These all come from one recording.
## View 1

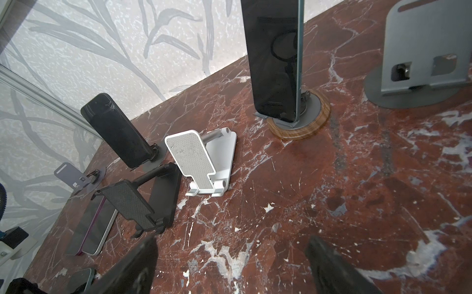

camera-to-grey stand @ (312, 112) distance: 24.0 cm.
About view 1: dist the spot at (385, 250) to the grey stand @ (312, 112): 16.4 cm.
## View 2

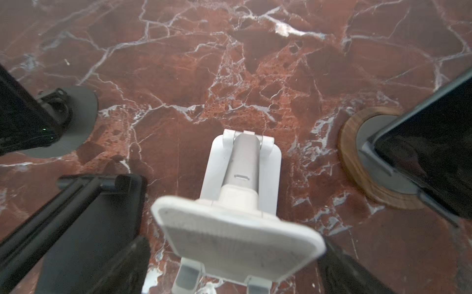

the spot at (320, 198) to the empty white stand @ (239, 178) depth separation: 5.5 cm.
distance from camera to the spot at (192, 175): 16.0 cm.
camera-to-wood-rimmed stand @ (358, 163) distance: 15.0 cm.
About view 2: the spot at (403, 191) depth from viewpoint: 14.0 cm.
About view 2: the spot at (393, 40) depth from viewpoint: 20.6 cm.
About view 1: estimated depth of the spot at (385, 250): 14.4 cm.
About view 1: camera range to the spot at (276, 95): 20.7 cm.
